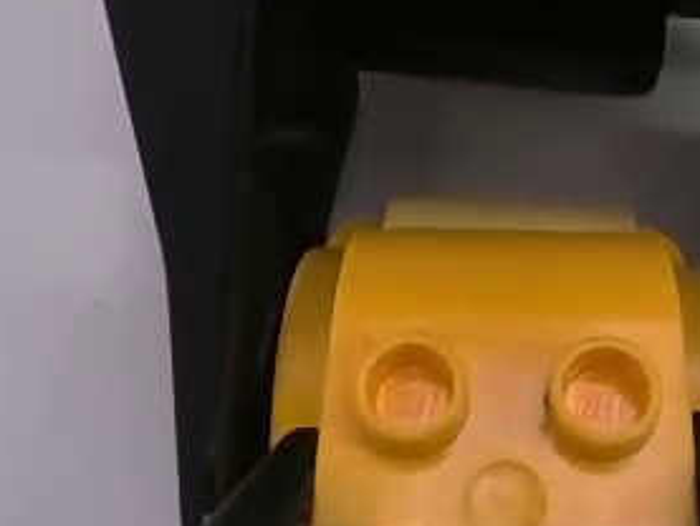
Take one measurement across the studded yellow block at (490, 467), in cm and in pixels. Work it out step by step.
Actual span ≈ 3.2 cm
Edges: (319, 467), (693, 467)
Span in the image = 693 - 319 = 374 px
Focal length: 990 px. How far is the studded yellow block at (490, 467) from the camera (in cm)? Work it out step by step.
Distance = focal length * actual span / span in the image = 990 * 3.2 / 374 = 8.5 cm
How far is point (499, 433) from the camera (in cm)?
8.6
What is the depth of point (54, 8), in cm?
18.2
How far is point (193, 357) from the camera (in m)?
0.112
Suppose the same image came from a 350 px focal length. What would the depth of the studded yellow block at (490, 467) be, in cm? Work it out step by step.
Distance = focal length * actual span / span in the image = 350 * 3.2 / 374 = 3.0 cm
